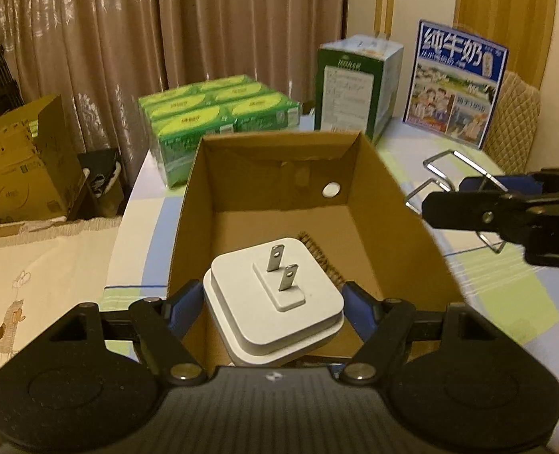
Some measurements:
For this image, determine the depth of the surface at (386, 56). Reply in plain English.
The estimated depth of the surface at (386, 56) from the camera is 44.8 cm.
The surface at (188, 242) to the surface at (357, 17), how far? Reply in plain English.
The vector from the surface at (188, 242) to the surface at (357, 17) has a length of 129.1 cm.
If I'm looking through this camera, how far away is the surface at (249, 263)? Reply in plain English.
The distance from the camera to the surface at (249, 263) is 14.3 cm.
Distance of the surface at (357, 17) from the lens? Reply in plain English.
The distance between the lens and the surface at (357, 17) is 104.5 cm.
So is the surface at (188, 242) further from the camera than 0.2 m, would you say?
yes
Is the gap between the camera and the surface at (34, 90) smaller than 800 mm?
no
